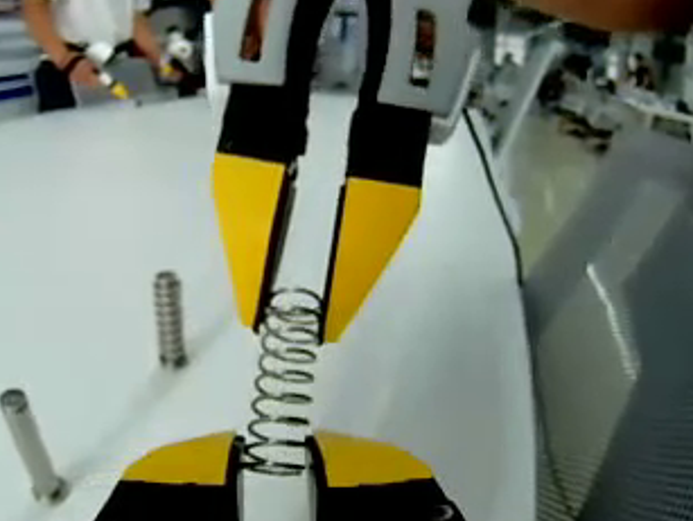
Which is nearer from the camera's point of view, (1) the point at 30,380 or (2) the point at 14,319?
(1) the point at 30,380

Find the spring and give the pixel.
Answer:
(285, 380)

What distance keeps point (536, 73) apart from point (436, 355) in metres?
1.003

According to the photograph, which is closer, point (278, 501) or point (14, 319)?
point (278, 501)

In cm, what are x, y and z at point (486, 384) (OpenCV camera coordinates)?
(8.5, 7.5, 27.3)

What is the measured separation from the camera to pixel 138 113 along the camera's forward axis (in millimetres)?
1092

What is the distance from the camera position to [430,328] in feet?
1.067

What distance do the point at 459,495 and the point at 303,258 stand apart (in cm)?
25.3

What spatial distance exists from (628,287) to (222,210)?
10.99 inches

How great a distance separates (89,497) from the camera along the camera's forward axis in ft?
0.546

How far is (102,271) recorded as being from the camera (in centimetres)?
34.6

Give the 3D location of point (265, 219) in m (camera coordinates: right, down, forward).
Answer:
(-0.021, -0.010, 0.122)

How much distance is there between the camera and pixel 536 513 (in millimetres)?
189

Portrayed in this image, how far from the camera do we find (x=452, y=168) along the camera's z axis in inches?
29.50

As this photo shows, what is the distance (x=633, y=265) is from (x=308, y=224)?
0.308 meters

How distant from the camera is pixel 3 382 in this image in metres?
0.214

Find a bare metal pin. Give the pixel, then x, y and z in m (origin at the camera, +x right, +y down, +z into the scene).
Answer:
(28, 443), at (-0.114, 0.073, 0.140)

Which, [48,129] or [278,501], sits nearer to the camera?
[278,501]

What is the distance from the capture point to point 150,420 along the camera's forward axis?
8.53 inches
